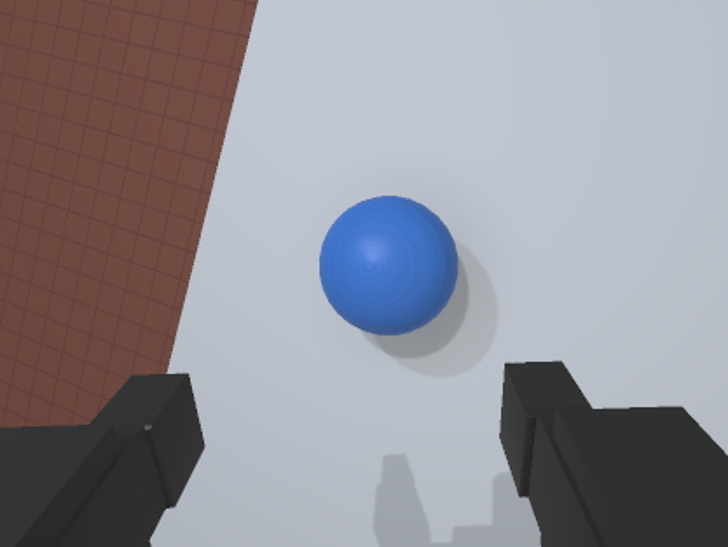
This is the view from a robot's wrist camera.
Where does the spot at pixel x=233, y=128 sit relative to the end effector, in its frame, along all three axes in centimetres?
Answer:
Left by 8.1 centimetres, up by 4.2 centimetres, forward by 22.1 centimetres.
I'm teleoperating. How do I nudge the gripper in its own frame to get to the spot at pixel x=716, y=60 in centimetres?
Answer:
Right by 16.2 centimetres, up by 7.5 centimetres, forward by 16.6 centimetres.
How far laterally do the gripper fingers have to travel to be aligned with the ball in centimetres?
Answer:
Right by 0.9 centimetres.
left or right of the gripper, the spot at pixel x=458, y=374?
Answer:
Right.
Would a 10 centimetres advance of the TCP along its approach vector fall short of the spot at pixel x=458, y=374? True or false?
Answer:
True.
